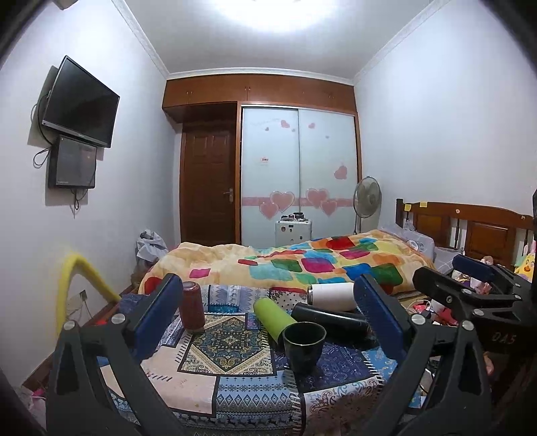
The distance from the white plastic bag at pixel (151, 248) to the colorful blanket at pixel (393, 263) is 194.3 cm.
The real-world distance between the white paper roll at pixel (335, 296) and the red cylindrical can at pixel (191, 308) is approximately 36.1 cm.
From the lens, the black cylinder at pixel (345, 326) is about 37.5 cm away.
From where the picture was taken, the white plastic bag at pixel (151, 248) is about 171.2 cm away.
